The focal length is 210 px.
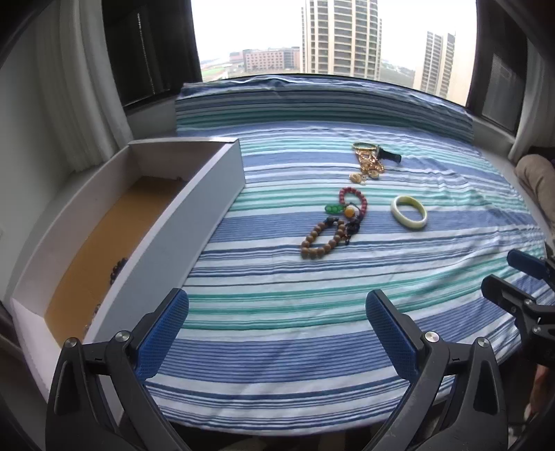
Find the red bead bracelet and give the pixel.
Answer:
(354, 201)

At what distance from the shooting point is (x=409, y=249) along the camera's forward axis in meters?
0.29

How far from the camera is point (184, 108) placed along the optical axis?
59.3cm

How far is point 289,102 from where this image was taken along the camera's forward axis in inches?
23.36

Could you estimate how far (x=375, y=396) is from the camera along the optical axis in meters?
0.17

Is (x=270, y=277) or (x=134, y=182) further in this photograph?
(x=134, y=182)

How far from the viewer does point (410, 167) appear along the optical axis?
444 millimetres

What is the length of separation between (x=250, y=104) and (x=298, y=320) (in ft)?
2.07

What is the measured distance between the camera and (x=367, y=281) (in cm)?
26.8

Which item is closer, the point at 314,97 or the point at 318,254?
the point at 318,254

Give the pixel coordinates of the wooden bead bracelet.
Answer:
(321, 241)

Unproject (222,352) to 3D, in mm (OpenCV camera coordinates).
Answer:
(-63, 144, 217)

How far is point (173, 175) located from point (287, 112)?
40.7 cm

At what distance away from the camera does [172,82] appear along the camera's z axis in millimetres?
625

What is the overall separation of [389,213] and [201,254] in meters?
0.33

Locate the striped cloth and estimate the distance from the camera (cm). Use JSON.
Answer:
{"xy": [278, 354], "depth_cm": 21.4}

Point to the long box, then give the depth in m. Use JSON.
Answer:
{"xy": [180, 222], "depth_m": 0.249}

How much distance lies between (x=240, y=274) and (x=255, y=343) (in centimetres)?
9.8

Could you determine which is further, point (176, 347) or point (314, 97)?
point (314, 97)

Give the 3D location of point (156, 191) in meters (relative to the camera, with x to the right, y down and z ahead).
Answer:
(-0.264, -0.084, 0.420)

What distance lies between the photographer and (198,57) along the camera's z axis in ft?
1.89
